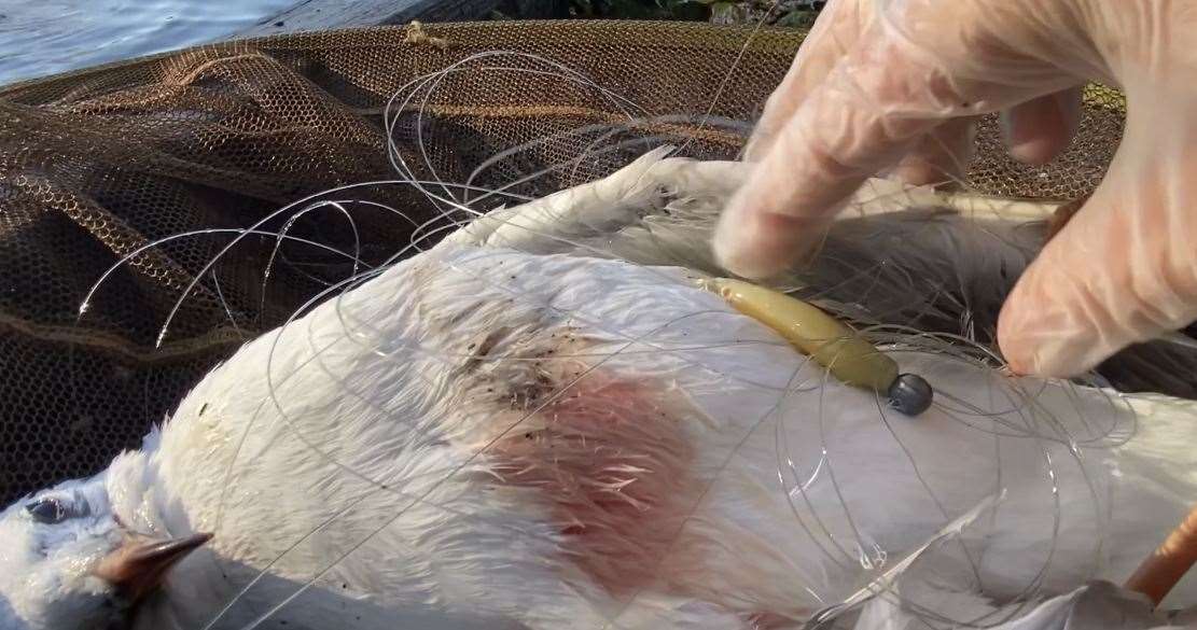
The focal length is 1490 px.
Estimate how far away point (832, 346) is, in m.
0.36
